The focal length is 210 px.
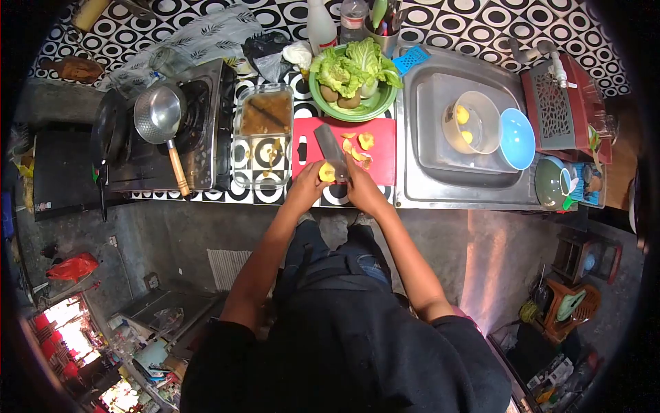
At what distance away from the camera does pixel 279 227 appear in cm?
44.4

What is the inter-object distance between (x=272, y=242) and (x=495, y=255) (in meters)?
1.86

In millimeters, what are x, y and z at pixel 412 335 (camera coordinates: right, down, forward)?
(118, 190, 237)

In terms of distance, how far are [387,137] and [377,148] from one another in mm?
43

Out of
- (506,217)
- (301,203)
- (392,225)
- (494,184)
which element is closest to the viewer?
(392,225)

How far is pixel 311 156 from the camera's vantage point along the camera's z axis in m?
0.56

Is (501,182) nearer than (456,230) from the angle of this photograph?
Yes

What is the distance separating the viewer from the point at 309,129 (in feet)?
1.81

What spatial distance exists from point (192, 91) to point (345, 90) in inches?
17.20

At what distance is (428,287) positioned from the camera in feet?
1.20

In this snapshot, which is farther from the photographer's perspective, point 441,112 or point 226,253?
point 226,253

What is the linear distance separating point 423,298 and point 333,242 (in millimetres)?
1069

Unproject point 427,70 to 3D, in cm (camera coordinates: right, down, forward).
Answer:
(30.9, -40.2, 51.6)

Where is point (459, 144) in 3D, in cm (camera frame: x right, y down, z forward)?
(32.5, -13.8, 43.8)

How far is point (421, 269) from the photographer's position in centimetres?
37.6

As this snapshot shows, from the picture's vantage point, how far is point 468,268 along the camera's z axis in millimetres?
1382

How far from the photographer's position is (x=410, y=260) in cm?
38.6

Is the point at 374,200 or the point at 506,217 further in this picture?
the point at 506,217

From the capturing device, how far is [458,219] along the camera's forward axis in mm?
1327

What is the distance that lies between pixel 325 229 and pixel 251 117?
3.175 feet

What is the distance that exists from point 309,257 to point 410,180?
1.204 feet

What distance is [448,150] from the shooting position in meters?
0.49

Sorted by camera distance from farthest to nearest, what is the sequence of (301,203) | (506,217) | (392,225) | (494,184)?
1. (506,217)
2. (494,184)
3. (301,203)
4. (392,225)
